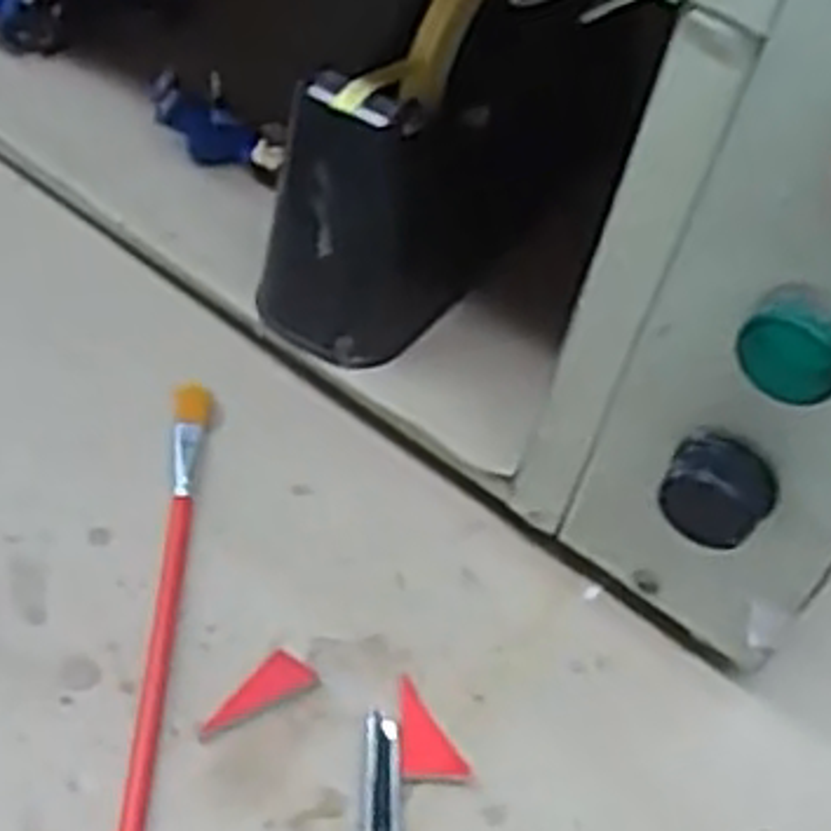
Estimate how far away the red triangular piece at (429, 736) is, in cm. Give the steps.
Opposite edges: (400, 677), (469, 780)
Physical span ≈ 4.0 cm
Span in pixels = √((469 − 400)² + (780 − 677)²) = 124 px
Focal length ≈ 1420 px
Depth = focal length × physical span ÷ span in pixels = 1420 × 4.0 ÷ 124 = 45.8 cm
